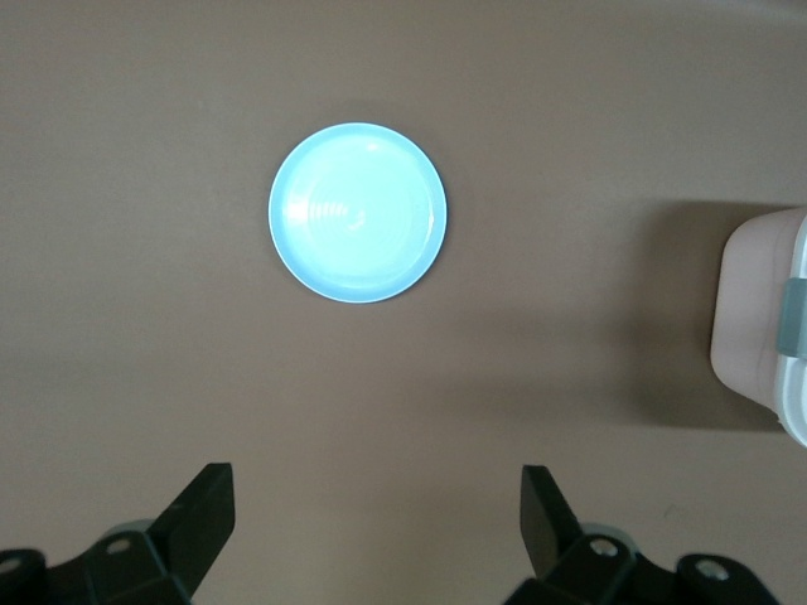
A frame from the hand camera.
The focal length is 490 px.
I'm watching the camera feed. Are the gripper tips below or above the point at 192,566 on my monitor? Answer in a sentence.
The gripper tips appear above the point at 192,566 in the picture.
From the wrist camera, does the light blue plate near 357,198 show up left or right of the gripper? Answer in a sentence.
The answer is left.
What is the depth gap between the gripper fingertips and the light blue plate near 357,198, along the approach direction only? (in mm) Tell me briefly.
About 366 millimeters along the axis.
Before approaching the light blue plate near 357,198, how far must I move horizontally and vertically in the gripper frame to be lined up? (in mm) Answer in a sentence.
The gripper should go 43 millimeters left and 146 millimeters up.
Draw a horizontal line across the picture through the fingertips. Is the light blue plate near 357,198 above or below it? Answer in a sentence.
In the picture, the light blue plate near 357,198 is above the fingertips.
